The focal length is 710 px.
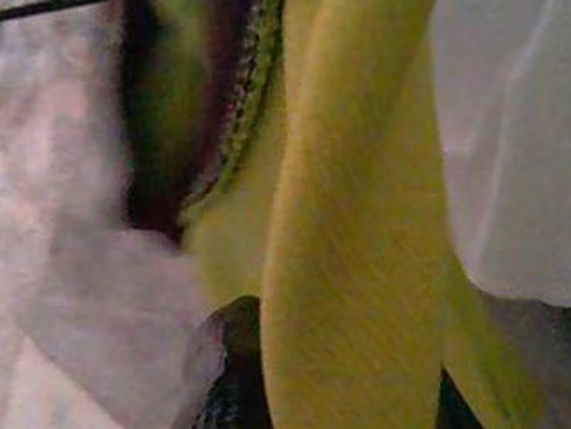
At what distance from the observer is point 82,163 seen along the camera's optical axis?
89.3cm

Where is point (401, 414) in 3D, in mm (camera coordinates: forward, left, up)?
(58, -10, -16)

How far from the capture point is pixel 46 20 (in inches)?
38.88

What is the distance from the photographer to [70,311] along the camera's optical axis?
2.651 feet

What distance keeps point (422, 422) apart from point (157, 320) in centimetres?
78.0

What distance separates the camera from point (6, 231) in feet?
2.770

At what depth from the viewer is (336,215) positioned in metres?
0.059

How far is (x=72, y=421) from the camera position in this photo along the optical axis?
754 millimetres

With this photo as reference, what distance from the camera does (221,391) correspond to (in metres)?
0.063

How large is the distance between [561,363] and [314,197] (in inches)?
34.35

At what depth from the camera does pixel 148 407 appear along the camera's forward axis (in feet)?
2.523

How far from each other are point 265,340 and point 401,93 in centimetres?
2.4

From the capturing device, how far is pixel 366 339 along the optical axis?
0.058 metres

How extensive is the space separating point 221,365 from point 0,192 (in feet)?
2.865

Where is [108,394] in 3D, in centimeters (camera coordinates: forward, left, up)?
(77.0, 19.8, -20.2)

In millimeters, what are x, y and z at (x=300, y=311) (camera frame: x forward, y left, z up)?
(59, -1, -8)

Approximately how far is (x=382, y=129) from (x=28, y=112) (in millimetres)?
934
